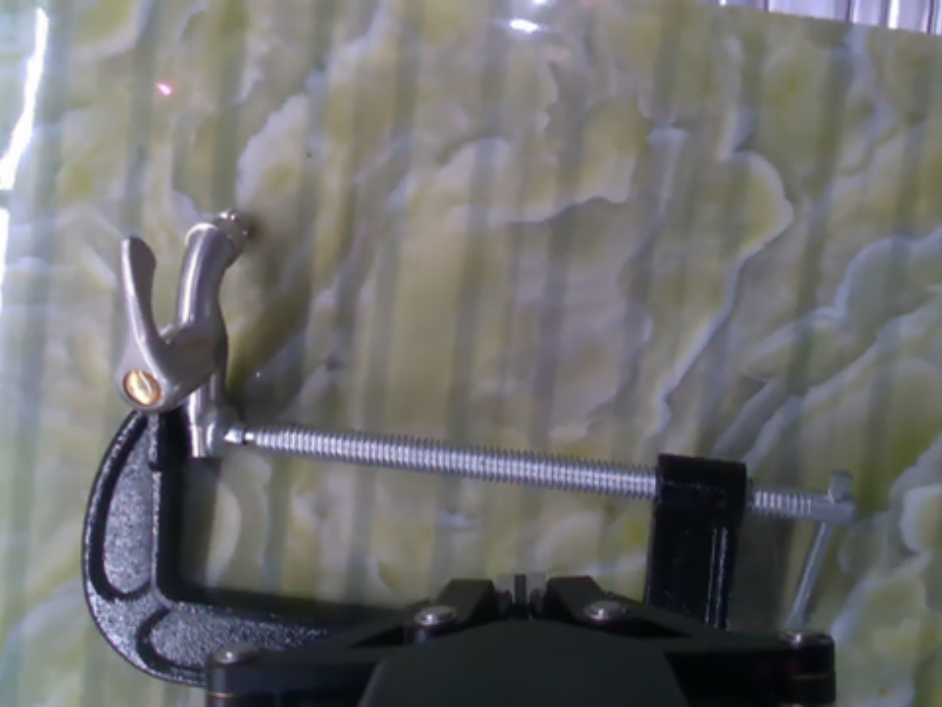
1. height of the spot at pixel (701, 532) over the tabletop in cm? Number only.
4.3
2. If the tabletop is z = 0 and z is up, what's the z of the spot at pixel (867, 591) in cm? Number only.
0.0
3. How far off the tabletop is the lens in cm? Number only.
40.8
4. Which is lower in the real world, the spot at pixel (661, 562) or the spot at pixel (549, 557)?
spot at pixel (549, 557)
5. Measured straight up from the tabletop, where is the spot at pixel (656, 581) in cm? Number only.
3.7
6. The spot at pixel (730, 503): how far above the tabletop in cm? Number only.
4.8
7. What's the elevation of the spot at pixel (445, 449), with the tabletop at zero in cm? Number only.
1.9
